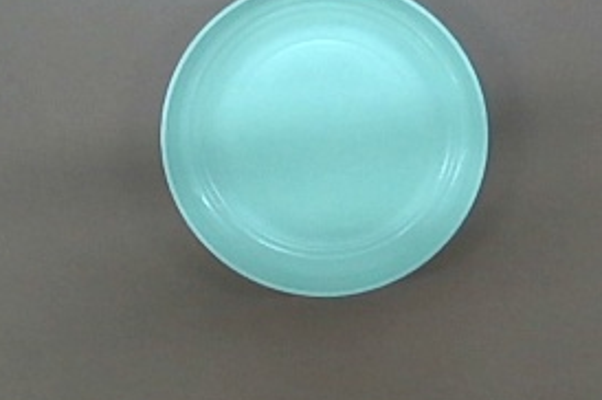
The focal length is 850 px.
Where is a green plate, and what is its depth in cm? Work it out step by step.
Pixel: (324, 121)
Edges: (161, 136), (486, 136)
Span in pixels = 486 - 161 = 325 px
Real span ≈ 19.8 cm
Depth = focal length · real span / span in pixels = 850 · 19.8 / 325 = 51.8 cm
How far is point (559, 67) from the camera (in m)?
0.54
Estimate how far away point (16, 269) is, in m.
0.56
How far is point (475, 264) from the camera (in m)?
0.56
